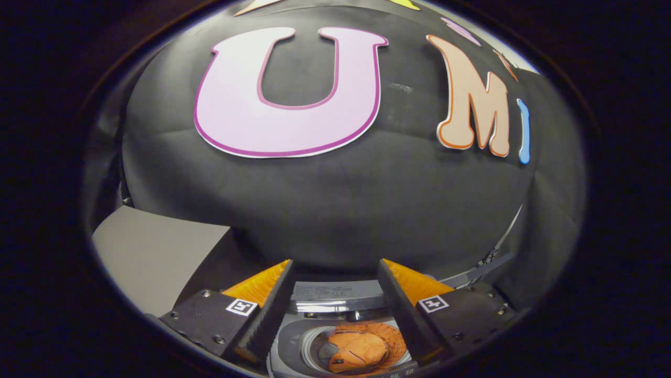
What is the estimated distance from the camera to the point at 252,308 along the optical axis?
0.203 ft

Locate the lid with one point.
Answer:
(335, 295)

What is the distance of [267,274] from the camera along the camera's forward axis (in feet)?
0.375

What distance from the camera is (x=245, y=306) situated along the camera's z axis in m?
0.062
